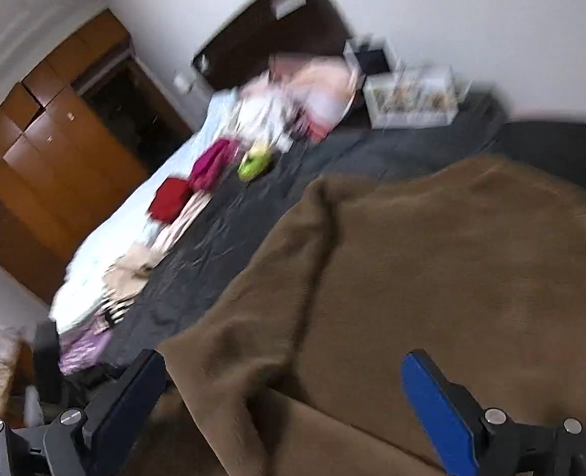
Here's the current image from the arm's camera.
range the surface at (417, 260) to the wooden wardrobe located at (47, 152) (m):
3.78
range the surface at (166, 152) to the surface at (352, 450) (m):
4.61
range the surface at (85, 164) to the surface at (293, 349) (m):
3.60
range the surface at (100, 134) to the surface at (292, 133) (m):
2.75
the wooden wardrobe located at (47, 152) depth value (m):
2.56
depth at the surface at (352, 450) (m):
0.17
the surface at (417, 260) depth value (m):
0.26
depth of the surface at (100, 134) (m):
2.87
